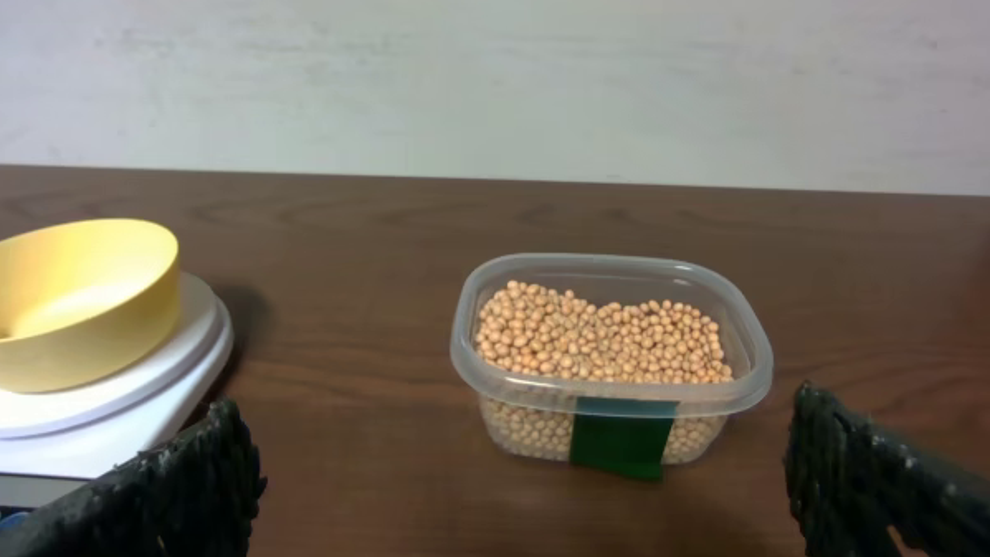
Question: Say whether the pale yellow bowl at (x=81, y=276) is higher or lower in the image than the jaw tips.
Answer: In the image, the pale yellow bowl at (x=81, y=276) appears higher than the jaw tips.

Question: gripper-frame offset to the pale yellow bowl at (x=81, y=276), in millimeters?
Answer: The gripper should go 269 millimetres to the left, 75 millimetres down and 225 millimetres forward.

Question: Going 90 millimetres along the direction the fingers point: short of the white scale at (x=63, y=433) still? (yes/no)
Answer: yes

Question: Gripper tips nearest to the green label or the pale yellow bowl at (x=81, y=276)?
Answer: Go with the green label.

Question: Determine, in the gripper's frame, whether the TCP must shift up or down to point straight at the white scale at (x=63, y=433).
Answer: In gripper coordinates, the vertical direction toward the white scale at (x=63, y=433) is down.

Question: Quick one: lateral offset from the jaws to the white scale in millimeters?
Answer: 232 millimetres to the left or so.

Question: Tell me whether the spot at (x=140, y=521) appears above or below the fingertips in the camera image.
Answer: In the camera image, the spot at (x=140, y=521) is below the fingertips.

